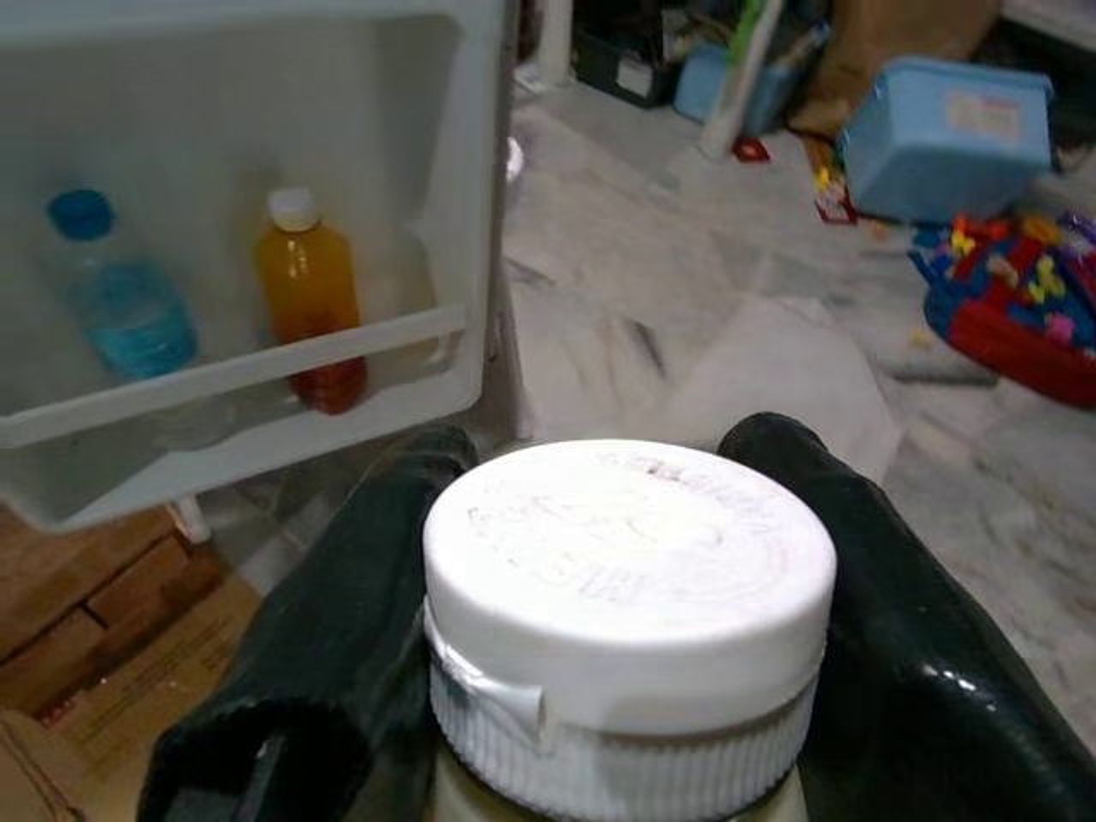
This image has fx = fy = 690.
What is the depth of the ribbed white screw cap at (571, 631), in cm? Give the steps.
Actual size: about 3.4 cm
Edge pixels: (425, 631), (826, 631)
Size in pixels = 826 - 425 = 401 px
Distance from the camera = focal length * actual size / size in pixels = 690 * 3.4 / 401 = 5.9 cm
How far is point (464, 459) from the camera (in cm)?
8.2
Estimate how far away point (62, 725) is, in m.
0.65
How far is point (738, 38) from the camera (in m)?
1.19
